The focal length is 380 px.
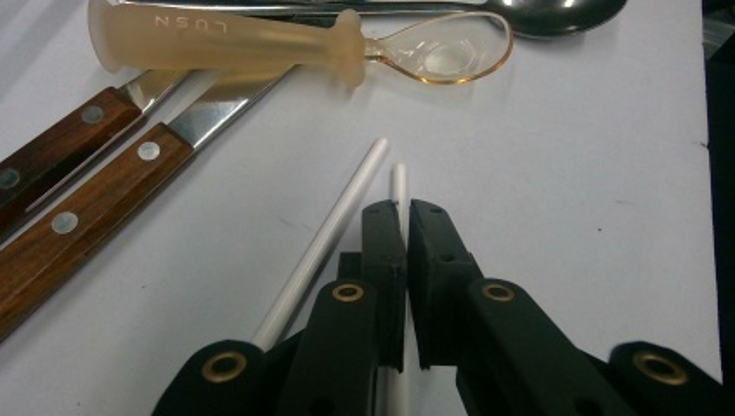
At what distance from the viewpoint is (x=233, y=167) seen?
0.387 feet

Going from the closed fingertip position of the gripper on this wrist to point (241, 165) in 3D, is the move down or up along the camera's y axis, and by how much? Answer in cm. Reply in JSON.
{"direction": "up", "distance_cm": 2.1}

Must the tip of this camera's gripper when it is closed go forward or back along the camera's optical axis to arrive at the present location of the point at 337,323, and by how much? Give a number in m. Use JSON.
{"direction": "back", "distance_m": 0.054}

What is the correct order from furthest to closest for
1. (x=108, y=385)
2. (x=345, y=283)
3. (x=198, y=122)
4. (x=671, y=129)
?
(x=671, y=129), (x=198, y=122), (x=108, y=385), (x=345, y=283)

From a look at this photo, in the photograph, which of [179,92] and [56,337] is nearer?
[56,337]

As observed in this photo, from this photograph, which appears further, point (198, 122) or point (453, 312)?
point (198, 122)

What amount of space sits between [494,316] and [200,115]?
104mm

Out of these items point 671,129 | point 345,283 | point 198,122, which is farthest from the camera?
point 671,129

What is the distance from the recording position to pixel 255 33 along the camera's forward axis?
0.115 meters

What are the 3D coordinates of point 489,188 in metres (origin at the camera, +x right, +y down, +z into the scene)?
(0.040, -0.007, 0.123)

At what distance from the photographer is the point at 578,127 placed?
135 millimetres

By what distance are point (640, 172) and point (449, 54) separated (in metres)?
0.079

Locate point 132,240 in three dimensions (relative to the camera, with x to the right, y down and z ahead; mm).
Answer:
(-68, 9, 108)

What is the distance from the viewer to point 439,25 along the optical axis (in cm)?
14.4

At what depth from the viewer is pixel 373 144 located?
125 millimetres

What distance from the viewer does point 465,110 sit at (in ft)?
0.437

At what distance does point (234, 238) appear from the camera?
0.362 feet

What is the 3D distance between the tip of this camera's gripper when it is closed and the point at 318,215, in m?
0.025

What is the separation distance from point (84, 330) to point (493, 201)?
12.2 cm

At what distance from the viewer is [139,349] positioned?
3.85 inches

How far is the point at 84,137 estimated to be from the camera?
4.20 inches

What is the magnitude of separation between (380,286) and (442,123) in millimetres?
77

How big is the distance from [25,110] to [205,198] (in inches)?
2.62

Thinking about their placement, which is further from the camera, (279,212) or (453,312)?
(279,212)

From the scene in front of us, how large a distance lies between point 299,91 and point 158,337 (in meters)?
0.087

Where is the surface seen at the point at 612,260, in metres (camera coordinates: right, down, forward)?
(0.077, 0.016, 0.118)

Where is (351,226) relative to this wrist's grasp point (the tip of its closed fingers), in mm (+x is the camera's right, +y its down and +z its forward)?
(-15, -2, 1)
